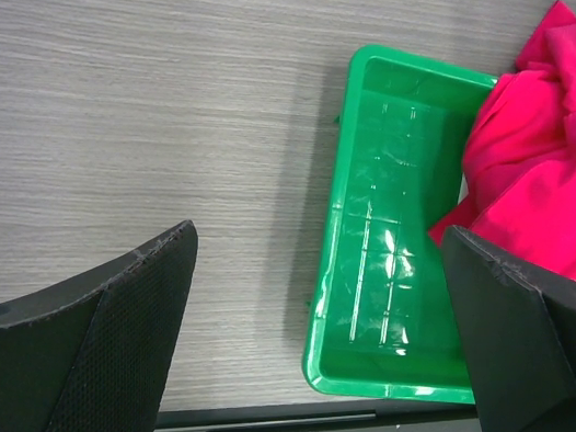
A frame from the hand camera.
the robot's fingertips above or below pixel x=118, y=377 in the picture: above
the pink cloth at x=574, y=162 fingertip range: 213 mm
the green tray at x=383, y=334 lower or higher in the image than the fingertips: lower
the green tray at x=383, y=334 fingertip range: 237 mm
